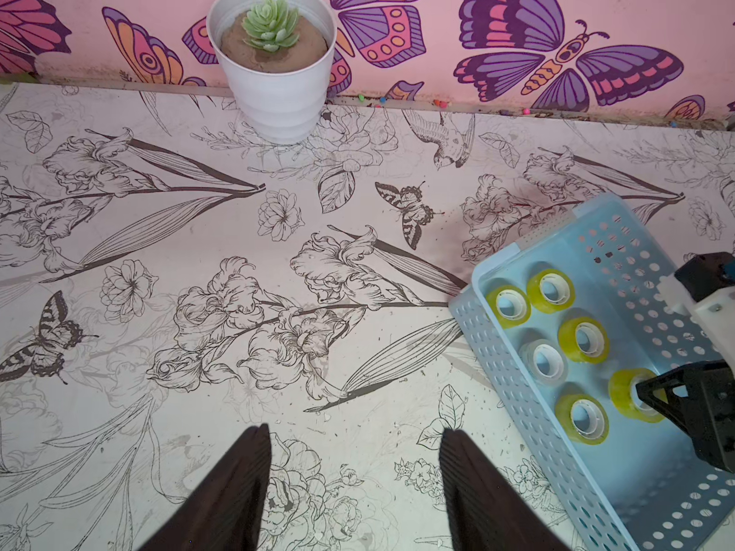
### Camera-to-pixel (436,434) range in centimetres? Tell me briefly.
Close to 32.4 centimeters.

### Determine whether the white ribbed pot at pixel (274,95) or pixel (590,479) is closer to the camera. Tell me briefly.
The closer one is pixel (590,479).

### Are the camera and the table at pixel (171,239) less than 60 centimeters apart?
Yes

### Camera-to-green succulent at pixel (272,24) range in centimetres? Tell me briefly.
Maybe 29.7 centimeters.

### If you measured straight from the green succulent at pixel (272,24) to the white ribbed pot at pixel (274,95) with a ruler, what would you get in centimetres? Tell me briefly.
Close to 6.1 centimeters.

### Looking at this photo, what's the depth of pixel (388,286) in centimetres? Tell me briefly.
The depth is 36.4 centimeters.

